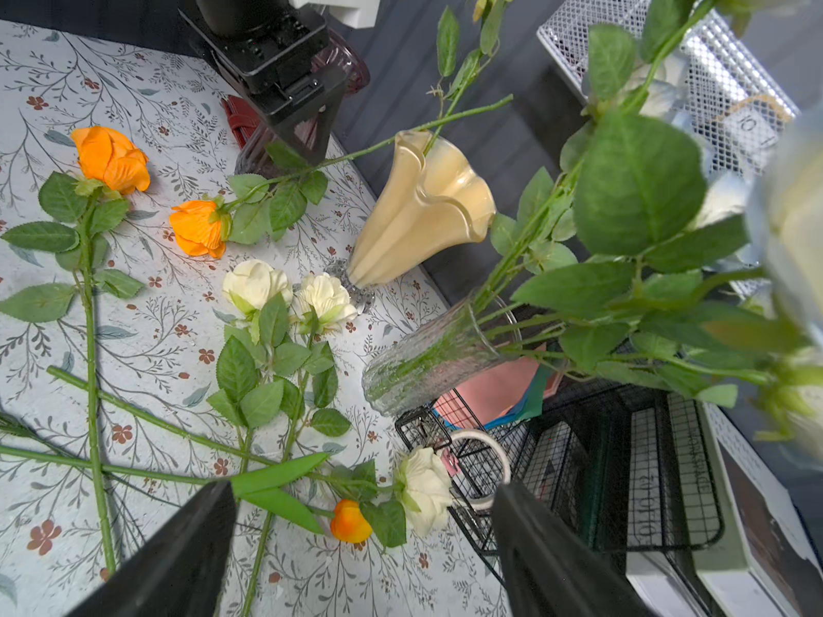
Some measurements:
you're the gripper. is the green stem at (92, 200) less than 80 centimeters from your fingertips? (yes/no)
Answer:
Yes
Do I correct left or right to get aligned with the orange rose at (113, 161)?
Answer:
Left
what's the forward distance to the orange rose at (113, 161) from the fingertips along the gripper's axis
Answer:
32.0 centimeters
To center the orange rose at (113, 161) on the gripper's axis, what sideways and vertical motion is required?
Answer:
26.9 centimeters to the left, 4.9 centimeters up
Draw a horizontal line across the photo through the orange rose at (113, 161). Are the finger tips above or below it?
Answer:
Below
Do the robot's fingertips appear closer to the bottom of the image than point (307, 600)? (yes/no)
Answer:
No
